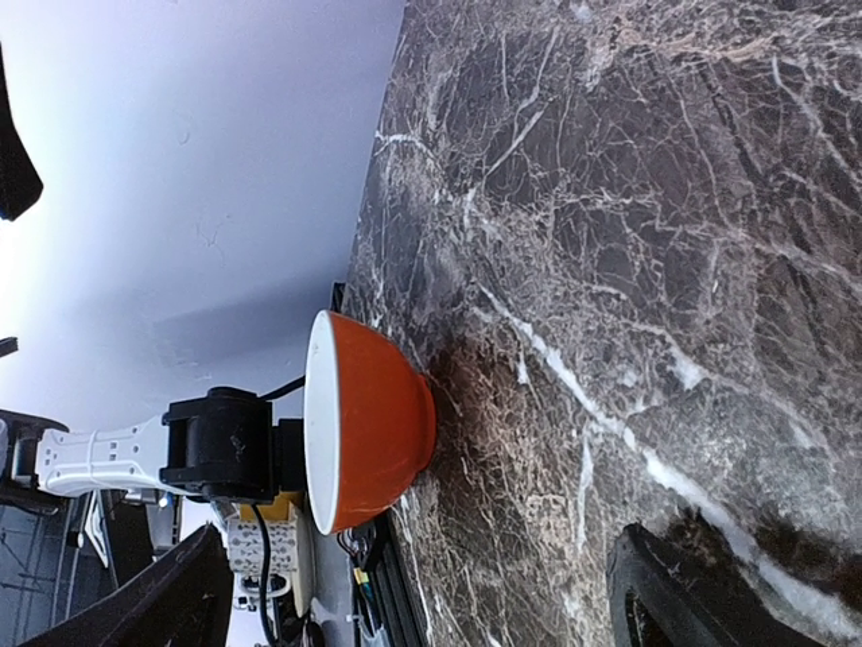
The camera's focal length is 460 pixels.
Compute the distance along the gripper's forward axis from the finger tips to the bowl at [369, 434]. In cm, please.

9.0 centimeters

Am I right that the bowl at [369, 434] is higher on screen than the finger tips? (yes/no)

yes

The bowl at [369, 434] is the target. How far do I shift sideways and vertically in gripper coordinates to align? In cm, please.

left 2.1 centimeters / down 3.7 centimeters

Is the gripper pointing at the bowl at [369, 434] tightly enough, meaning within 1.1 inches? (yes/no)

no

